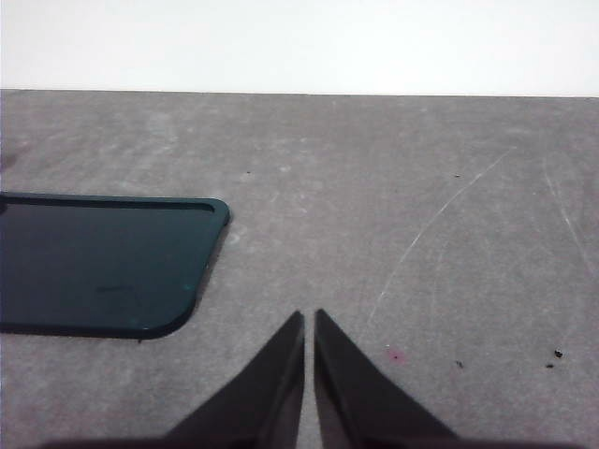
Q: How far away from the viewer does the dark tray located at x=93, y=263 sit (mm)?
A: From the lens, the dark tray located at x=93, y=263 is about 324 mm away.
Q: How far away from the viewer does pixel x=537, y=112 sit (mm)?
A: From the lens, pixel x=537, y=112 is about 611 mm away.
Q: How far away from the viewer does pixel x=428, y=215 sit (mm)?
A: From the lens, pixel x=428, y=215 is about 387 mm away.
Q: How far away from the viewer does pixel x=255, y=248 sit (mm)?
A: From the lens, pixel x=255, y=248 is about 345 mm away.
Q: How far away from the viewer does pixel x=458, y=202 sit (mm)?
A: From the lens, pixel x=458, y=202 is about 406 mm away.
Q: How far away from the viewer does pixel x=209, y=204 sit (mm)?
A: From the lens, pixel x=209, y=204 is about 390 mm away.
